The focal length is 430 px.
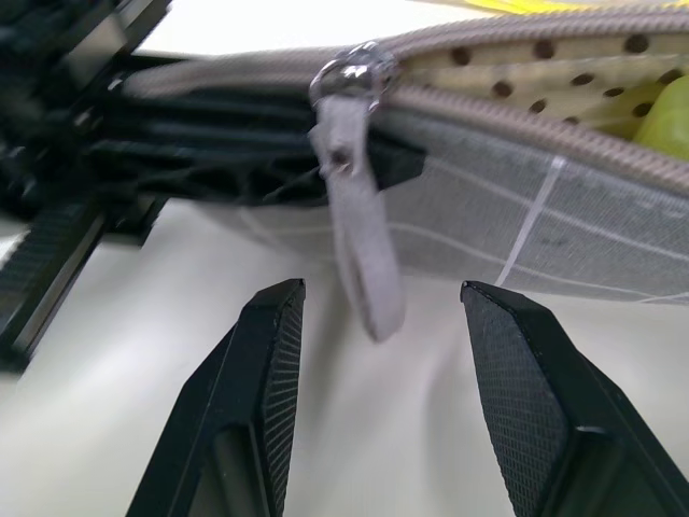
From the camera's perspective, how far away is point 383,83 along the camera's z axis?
0.263 ft

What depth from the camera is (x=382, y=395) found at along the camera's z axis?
0.15m

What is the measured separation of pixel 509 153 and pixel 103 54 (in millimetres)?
93

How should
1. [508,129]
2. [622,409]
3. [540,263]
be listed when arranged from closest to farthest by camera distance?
[622,409] → [508,129] → [540,263]

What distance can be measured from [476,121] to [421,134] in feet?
0.04

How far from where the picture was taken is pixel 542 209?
0.10 m

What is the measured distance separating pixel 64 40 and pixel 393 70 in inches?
2.62

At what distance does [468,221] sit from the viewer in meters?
0.11

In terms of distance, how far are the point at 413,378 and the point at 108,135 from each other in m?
0.12

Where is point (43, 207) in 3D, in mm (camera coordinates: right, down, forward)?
(-74, -13, 105)

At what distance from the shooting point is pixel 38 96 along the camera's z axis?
0.09m

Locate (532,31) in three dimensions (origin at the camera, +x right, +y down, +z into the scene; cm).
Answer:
(3.6, -4.3, 7.9)

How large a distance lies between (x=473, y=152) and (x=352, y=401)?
9.9 centimetres

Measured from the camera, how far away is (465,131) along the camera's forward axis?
0.09 m

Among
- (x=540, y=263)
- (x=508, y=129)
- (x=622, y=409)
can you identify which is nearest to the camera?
(x=622, y=409)

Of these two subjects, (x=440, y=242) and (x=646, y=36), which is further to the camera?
(x=440, y=242)

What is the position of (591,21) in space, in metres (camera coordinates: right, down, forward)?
(0.047, -0.044, 0.078)

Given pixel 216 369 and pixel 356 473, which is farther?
pixel 356 473

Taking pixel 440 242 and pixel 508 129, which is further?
pixel 440 242

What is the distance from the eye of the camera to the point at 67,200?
4.17 inches

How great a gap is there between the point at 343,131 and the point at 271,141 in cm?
1.8

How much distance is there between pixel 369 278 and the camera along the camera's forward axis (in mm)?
92

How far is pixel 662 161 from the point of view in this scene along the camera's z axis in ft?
0.27
